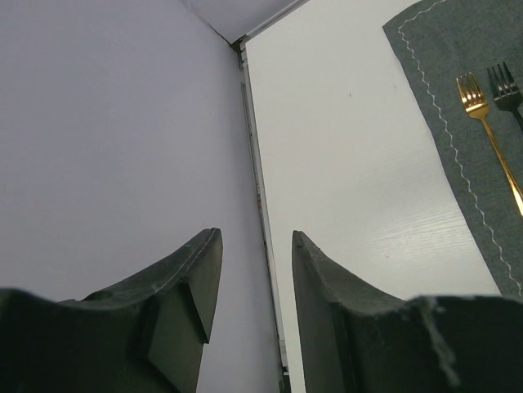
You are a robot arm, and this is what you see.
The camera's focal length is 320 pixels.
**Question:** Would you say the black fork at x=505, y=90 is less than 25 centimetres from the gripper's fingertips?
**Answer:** No

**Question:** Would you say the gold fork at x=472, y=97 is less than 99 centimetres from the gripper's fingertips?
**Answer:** Yes

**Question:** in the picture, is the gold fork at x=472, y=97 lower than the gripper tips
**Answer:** No

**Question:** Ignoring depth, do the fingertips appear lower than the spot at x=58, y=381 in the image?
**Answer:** No

